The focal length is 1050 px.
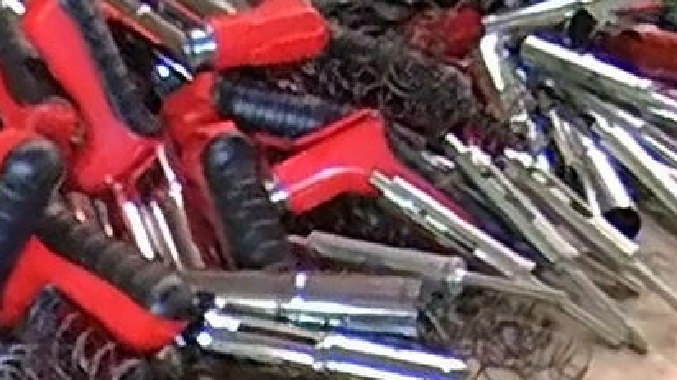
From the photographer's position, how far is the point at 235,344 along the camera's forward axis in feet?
1.632

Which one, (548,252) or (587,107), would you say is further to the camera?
(587,107)

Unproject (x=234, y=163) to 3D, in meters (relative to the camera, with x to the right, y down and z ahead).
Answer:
(-0.057, -0.014, 0.575)

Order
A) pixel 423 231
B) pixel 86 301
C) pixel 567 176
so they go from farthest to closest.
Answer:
pixel 567 176, pixel 423 231, pixel 86 301

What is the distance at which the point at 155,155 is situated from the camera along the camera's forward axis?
627 millimetres

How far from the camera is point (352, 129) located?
606 mm

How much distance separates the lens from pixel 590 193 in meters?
0.635

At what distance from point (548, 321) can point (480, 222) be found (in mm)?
64

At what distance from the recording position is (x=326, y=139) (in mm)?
615

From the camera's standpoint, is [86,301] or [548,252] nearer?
[86,301]

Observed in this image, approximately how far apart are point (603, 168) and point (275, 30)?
0.723ft

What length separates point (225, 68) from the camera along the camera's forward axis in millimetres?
636

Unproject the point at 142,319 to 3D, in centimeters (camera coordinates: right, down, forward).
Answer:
(-9.3, 6.2, 49.6)

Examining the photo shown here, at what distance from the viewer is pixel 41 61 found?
0.579 meters

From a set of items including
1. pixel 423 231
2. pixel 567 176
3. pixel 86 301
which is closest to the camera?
pixel 86 301

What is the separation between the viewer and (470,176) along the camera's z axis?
0.608 meters

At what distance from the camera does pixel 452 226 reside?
567mm

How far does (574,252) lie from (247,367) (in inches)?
7.71

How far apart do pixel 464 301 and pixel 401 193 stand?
2.74 inches

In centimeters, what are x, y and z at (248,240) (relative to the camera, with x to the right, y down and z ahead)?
(-4.9, 2.8, 57.0)

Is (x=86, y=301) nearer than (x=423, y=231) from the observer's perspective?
Yes

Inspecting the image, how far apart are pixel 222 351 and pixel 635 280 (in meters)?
0.233

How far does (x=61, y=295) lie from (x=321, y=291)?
13.0 cm
